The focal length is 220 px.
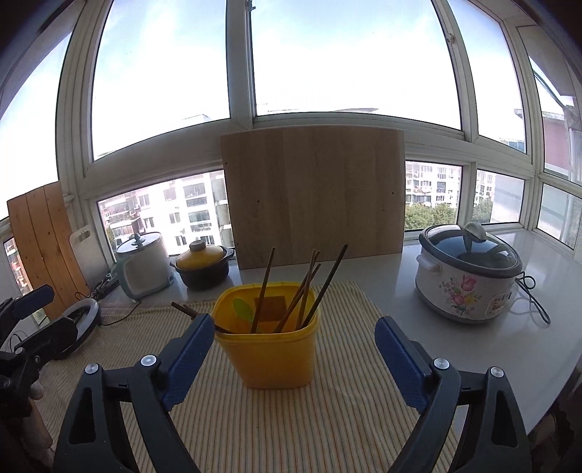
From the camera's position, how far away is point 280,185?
2.009 ft

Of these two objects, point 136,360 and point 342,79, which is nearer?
point 136,360

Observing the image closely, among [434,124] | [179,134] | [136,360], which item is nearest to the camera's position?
[136,360]

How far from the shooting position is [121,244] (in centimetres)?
57.9

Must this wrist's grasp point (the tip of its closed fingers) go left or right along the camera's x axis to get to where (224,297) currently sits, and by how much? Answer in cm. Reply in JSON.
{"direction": "left", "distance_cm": 10.4}

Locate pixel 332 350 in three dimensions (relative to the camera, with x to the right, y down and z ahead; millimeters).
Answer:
(73, 179, 376)

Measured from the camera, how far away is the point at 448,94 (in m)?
0.596

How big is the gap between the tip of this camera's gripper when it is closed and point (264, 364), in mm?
182

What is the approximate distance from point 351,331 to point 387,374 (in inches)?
4.86

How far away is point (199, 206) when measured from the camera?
0.719 metres

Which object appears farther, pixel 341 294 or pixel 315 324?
pixel 341 294

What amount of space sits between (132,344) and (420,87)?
1.240 m

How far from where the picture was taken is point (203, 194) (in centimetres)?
70.3

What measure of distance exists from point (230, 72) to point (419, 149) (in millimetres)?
666

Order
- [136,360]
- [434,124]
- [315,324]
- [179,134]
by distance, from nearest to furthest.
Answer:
[315,324], [136,360], [179,134], [434,124]

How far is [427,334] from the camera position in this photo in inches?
14.76

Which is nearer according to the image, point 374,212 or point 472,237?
point 472,237

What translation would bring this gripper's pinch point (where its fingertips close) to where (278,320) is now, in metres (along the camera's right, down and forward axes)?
(-0.025, 0.076, 0.234)

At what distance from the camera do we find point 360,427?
0.230m

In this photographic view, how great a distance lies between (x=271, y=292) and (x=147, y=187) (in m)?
0.653

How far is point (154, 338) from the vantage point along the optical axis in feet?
1.345

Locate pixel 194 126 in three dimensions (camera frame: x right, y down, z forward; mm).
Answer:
(-300, -386, 555)

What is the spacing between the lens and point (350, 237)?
68.4 centimetres

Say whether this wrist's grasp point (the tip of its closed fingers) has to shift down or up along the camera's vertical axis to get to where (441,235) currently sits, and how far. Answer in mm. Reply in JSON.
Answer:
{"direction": "up", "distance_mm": 80}

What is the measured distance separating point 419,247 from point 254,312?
2.188ft

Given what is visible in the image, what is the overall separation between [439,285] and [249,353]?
0.381m

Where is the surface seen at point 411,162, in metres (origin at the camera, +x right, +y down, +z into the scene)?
(0.444, -0.338, 0.705)
